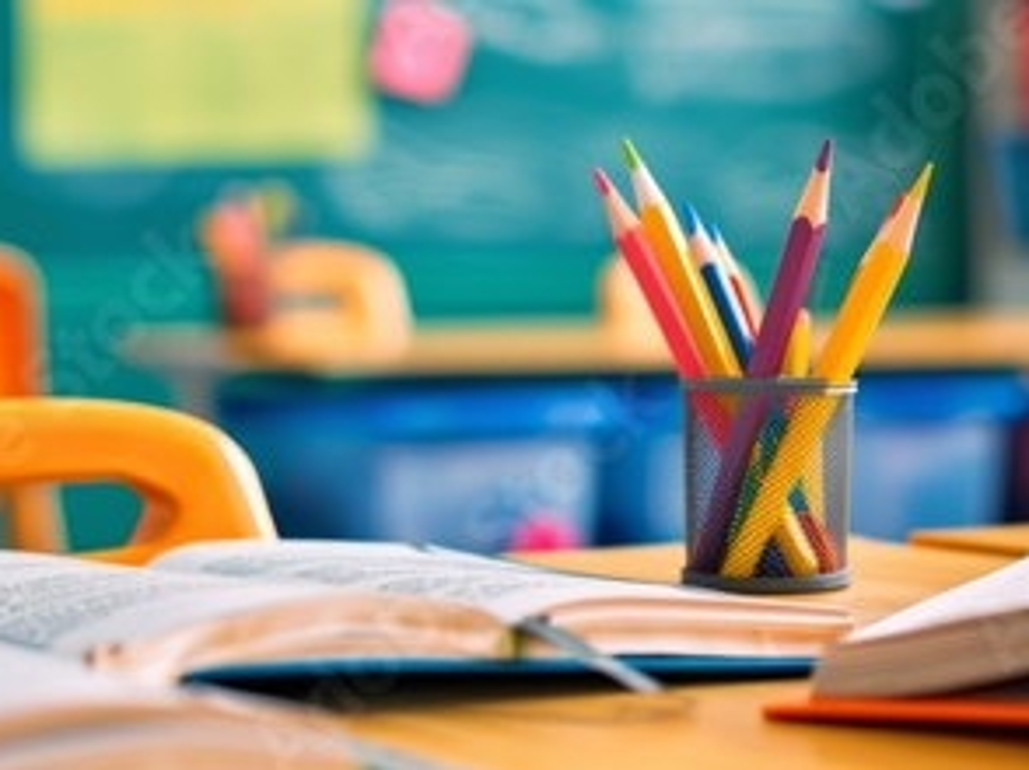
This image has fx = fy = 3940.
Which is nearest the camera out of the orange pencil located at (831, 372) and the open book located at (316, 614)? the open book
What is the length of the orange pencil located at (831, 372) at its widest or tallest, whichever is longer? 17 centimeters
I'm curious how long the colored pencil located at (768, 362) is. 17 centimeters
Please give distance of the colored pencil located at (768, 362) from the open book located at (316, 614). 33 centimeters
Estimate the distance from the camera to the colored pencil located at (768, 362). 154 centimeters
